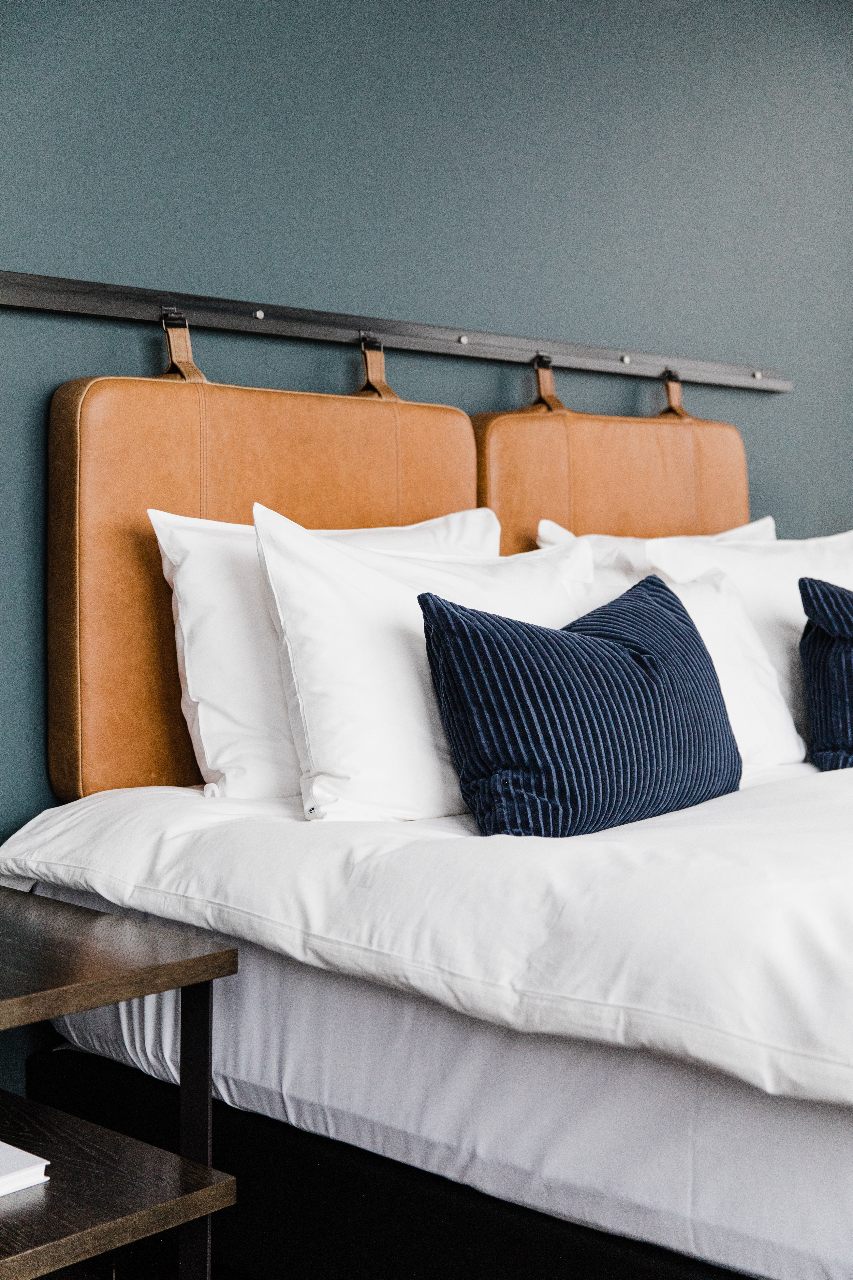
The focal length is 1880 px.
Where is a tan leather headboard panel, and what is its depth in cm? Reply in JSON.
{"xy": [205, 481], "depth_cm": 331.7}
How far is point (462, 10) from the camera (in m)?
3.942
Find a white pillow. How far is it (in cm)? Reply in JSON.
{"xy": [251, 643], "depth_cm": 314.4}
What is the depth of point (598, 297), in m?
4.348
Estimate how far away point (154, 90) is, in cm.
335.6
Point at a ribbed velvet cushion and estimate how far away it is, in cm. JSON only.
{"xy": [579, 713], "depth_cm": 288.2}
